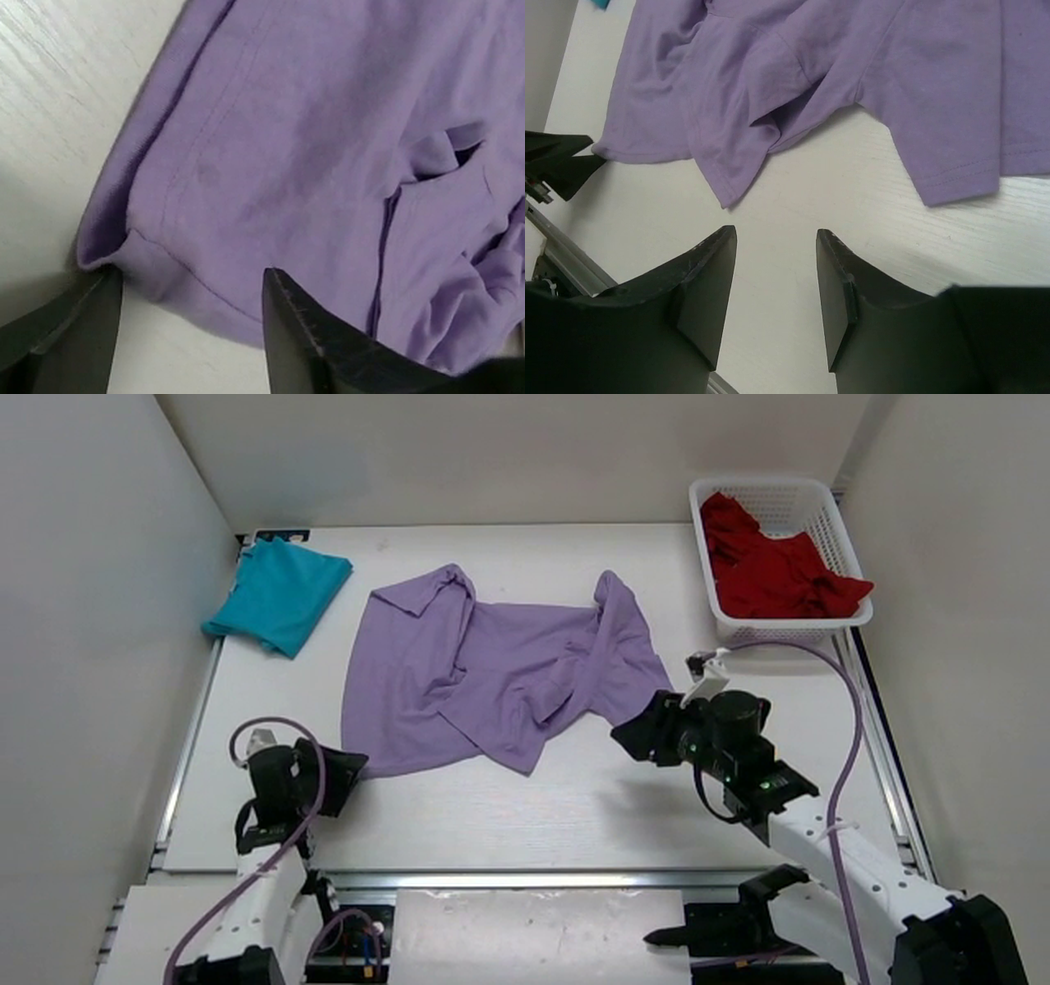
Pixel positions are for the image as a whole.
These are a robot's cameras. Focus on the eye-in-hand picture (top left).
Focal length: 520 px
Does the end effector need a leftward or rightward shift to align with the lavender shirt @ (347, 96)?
right
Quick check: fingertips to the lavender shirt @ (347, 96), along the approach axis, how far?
roughly 3.3 inches
